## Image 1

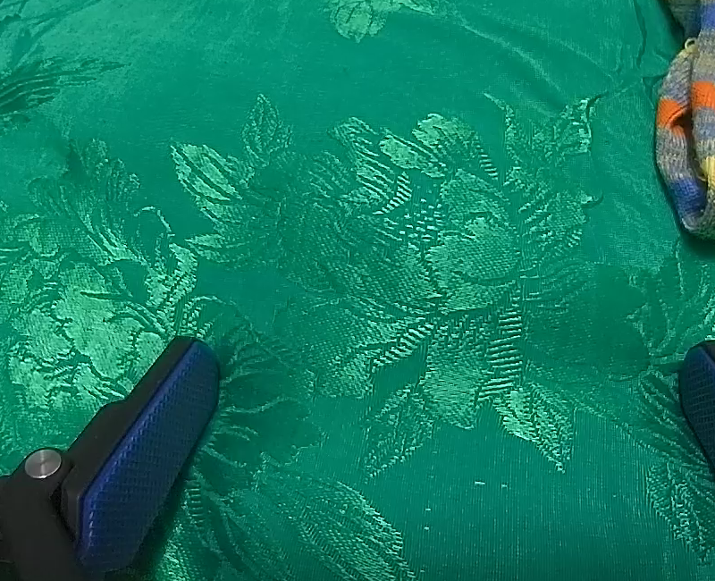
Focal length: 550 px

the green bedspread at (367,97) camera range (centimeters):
13.5
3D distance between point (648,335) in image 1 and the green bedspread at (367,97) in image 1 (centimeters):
8.9
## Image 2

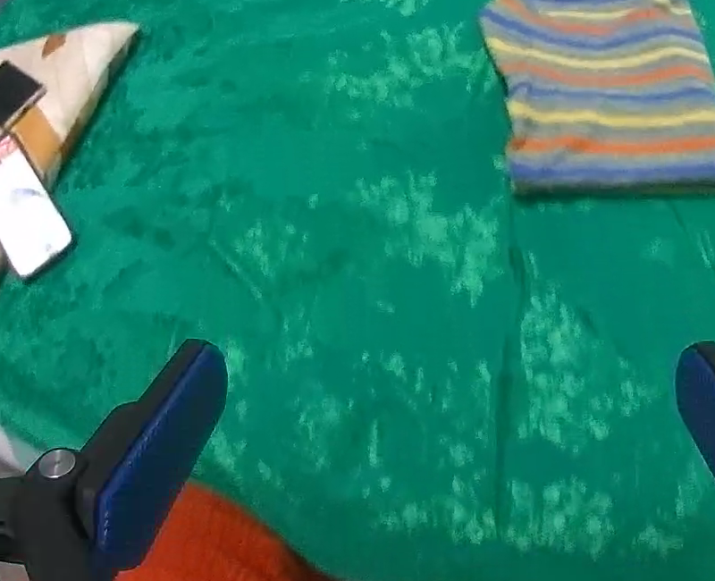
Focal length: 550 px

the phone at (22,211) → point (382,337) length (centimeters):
38.7
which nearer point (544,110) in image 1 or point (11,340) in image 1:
point (11,340) in image 1
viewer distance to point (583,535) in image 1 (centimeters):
8.1
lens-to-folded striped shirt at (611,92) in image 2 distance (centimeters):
39.3
